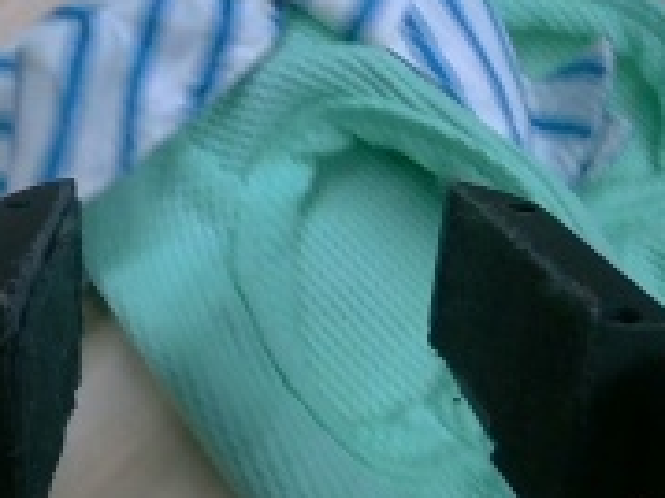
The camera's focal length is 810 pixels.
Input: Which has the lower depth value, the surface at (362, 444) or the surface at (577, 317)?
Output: surface at (577, 317)
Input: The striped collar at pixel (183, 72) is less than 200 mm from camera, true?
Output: Yes.
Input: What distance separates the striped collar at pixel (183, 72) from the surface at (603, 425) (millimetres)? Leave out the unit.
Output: 101
